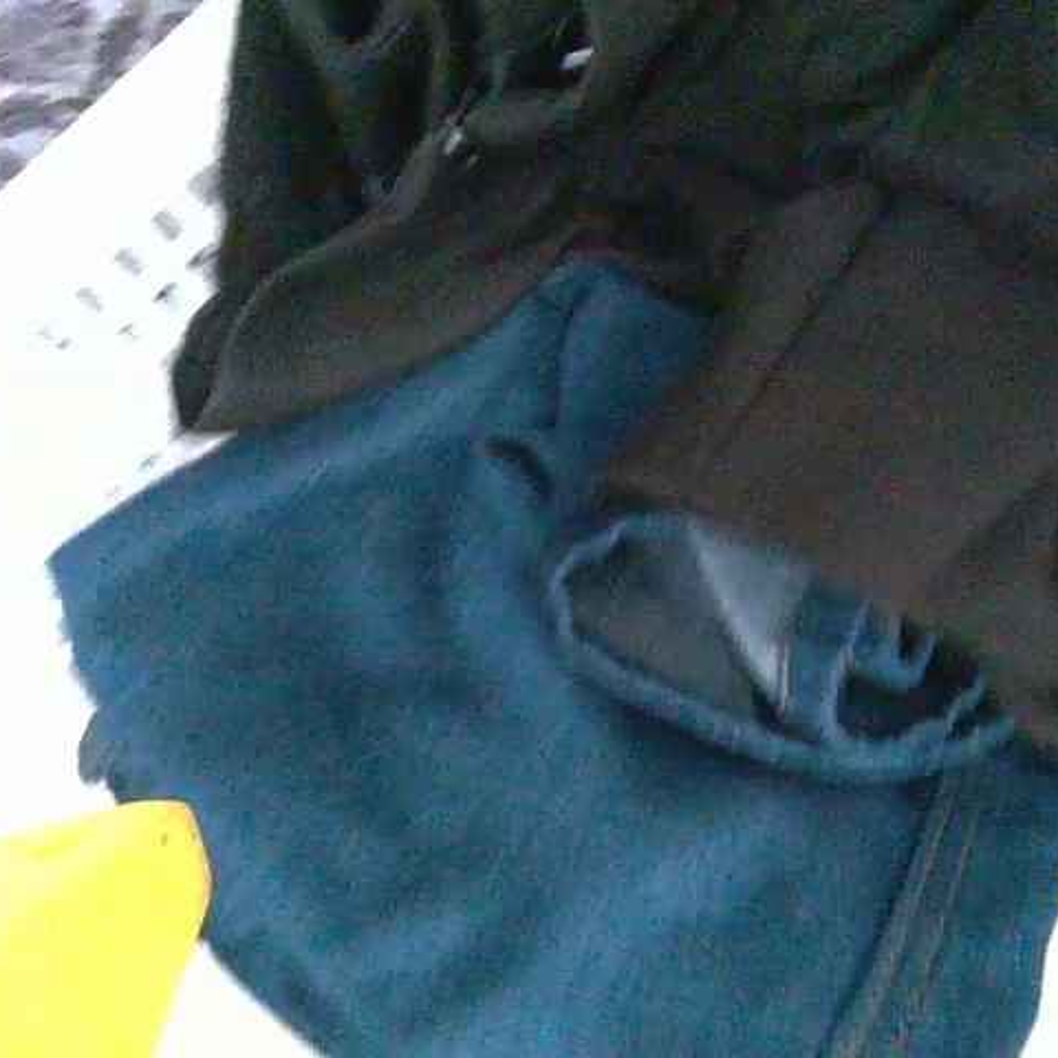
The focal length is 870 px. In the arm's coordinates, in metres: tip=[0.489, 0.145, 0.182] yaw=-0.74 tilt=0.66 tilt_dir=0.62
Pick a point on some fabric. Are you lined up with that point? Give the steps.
Fabric: at (494, 838)
Going straight down, the gripper lands at: (569, 782)
Offset right in the image ≈ -0.015 m
Offset up in the image ≈ -0.011 m
Image right, in the arm's axes = (cos(yaw), sin(yaw)) = (cos(-0.74), sin(-0.74)) = (0.738, -0.674)
Image up, in the arm's axes = (-sin(yaw), cos(yaw)) = (0.674, 0.738)
Move = offset right × image right + offset up × image up = -0.015 × (0.738, -0.674) + (-0.011) × (0.674, 0.738) = (-0.018, 0.002) m
Target = tip + move = (0.489, 0.145) + (-0.018, 0.002) = (0.471, 0.147) m
Distance to move = √((-0.018)² + 0.002²) = 0.018 m
Lined up (within 0.02 m)? 0.018 < 0.02, so yes
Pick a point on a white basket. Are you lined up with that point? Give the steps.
White basket: at (73, 281)
Going straight down, the gripper lands at: (569, 782)
Offset right in the image ≈ -0.098 m
Offset up in the image ≈ 0.094 m
Image right, in the arm's axes = (cos(yaw), sin(yaw)) = (cos(-0.74), sin(-0.74)) = (0.738, -0.674)
Image up, in the arm's axes = (-sin(yaw), cos(yaw)) = (0.674, 0.738)
Move = offset right × image right + offset up × image up = -0.098 × (0.738, -0.674) + 0.094 × (0.674, 0.738) = (-0.009, 0.135) m
Target = tip + move = (0.489, 0.145) + (-0.009, 0.135) = (0.480, 0.280) m
Distance to move = √((-0.009)² + 0.135²) = 0.135 m
Lined up (within 0.02 m)? 0.135 ≥ 0.02, so no
